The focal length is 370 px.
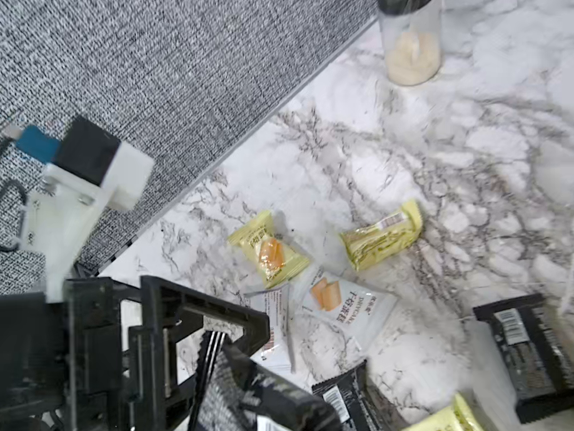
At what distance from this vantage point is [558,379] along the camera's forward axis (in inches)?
9.65

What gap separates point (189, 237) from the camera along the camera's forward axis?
484mm

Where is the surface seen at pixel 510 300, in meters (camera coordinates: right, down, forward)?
(0.183, 0.065, 0.296)

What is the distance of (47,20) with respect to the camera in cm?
43.0

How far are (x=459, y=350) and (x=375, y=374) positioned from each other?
72mm

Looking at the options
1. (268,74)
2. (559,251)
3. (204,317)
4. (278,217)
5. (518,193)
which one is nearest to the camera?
(204,317)

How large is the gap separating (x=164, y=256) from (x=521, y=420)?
407 mm

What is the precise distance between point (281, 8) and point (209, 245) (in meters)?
0.351

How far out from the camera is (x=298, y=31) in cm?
61.5

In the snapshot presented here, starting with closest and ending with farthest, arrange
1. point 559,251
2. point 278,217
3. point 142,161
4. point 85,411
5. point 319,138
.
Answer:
point 85,411 < point 142,161 < point 559,251 < point 278,217 < point 319,138

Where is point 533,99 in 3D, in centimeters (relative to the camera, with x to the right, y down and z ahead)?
(27.0, -11.7, 41.2)

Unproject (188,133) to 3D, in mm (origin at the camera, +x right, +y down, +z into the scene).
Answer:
(-149, -112, 581)

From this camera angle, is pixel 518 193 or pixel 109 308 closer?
pixel 109 308

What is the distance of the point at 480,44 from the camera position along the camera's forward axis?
48.8 centimetres

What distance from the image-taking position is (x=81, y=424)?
0.505ft

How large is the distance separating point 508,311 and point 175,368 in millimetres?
251

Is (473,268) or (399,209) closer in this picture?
(473,268)

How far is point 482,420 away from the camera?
0.875 feet

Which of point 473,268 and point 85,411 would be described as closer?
point 85,411

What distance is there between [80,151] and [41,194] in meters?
0.031

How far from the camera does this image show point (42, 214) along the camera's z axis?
0.207 m

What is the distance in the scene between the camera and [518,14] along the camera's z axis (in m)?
0.492

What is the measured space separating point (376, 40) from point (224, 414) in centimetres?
55.9
